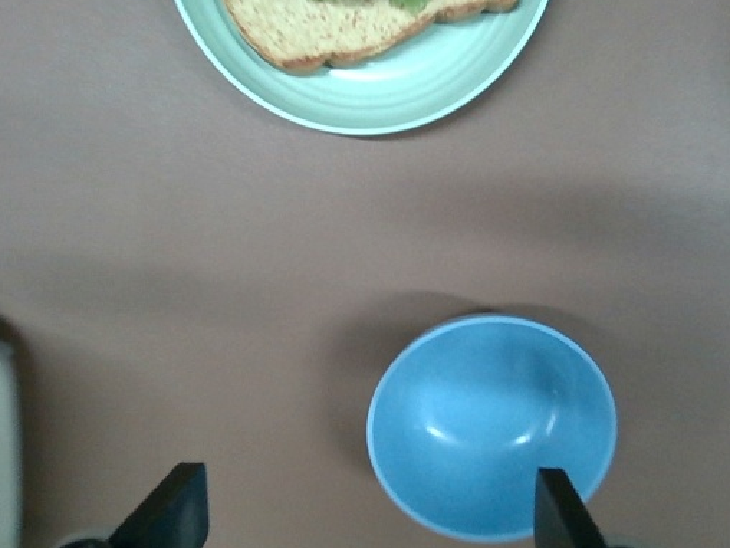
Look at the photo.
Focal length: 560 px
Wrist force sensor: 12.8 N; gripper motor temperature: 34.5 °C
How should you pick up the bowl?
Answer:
I should grip it gently by the rim and keep it level as I lift.
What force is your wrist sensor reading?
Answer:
My wrist force sensor is reading 12.8 N.
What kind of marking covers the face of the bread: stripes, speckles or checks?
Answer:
Speckles
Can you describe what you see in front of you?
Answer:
I'm looking down at a plain brownish-grey surface with an empty blue bowl on it and a pale green plate holding a slice of bread with a bit of something green. My dark gripper fingers show along the bottom of the view. Part of a pale object is also visible at the left edge.
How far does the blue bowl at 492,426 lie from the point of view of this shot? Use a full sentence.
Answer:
The camera's distance to the blue bowl at 492,426 comes out to 0.346 metres.
